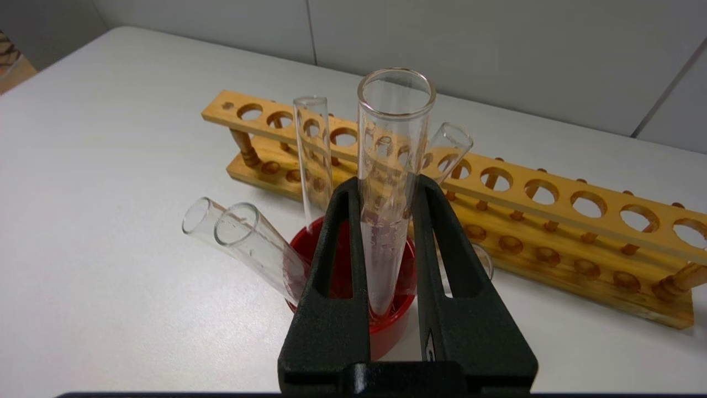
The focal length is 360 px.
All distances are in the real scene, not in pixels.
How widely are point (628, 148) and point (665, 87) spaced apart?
0.07 meters

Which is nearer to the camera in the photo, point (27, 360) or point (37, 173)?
point (27, 360)

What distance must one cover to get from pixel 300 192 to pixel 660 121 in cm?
37.6

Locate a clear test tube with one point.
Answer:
(389, 183)

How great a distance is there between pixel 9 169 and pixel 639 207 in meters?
0.59

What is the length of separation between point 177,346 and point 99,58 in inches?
19.48

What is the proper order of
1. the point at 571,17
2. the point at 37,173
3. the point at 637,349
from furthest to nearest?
the point at 37,173 > the point at 571,17 > the point at 637,349

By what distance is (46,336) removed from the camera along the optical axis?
0.28m

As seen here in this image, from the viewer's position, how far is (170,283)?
30.4 centimetres

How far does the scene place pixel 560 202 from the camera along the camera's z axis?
236 millimetres

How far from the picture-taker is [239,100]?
1.035 ft

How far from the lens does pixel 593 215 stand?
33.1 centimetres

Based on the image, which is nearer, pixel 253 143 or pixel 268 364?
pixel 268 364

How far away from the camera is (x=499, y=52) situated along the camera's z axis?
1.272 feet

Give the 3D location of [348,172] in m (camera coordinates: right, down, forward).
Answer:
(-0.007, -0.030, 0.354)

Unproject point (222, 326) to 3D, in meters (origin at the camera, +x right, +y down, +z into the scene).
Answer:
(-0.104, 0.097, 0.281)

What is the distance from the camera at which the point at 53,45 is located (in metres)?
0.77

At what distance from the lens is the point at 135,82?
0.50m
